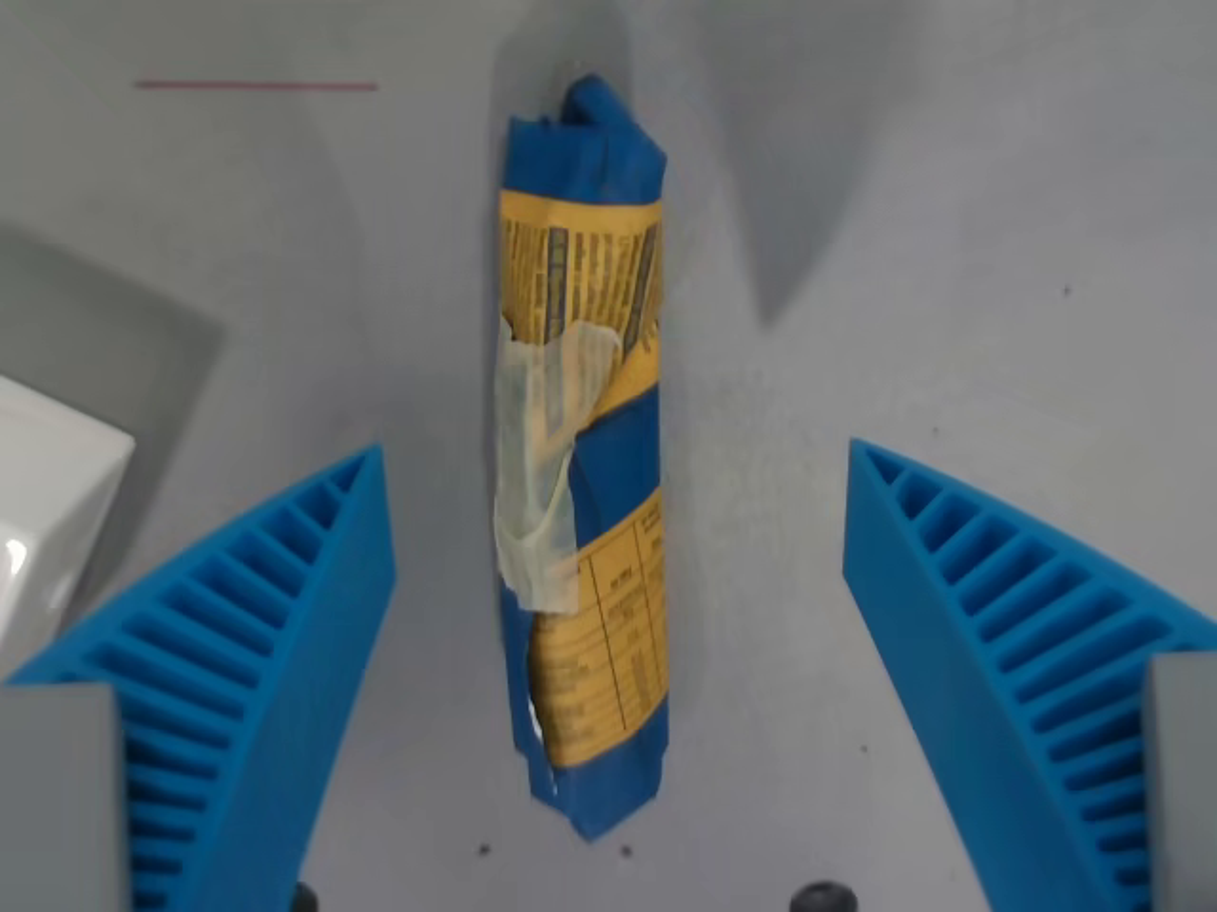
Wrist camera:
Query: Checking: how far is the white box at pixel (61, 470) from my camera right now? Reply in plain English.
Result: The white box at pixel (61, 470) sits about 0.225 m away.
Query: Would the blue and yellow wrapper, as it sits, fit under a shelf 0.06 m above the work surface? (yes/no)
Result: yes
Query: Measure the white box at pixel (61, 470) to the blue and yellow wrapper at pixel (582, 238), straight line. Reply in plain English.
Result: Best guess: 0.114 m.
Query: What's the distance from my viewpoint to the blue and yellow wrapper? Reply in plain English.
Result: It's roughly 0.195 m from the lens.
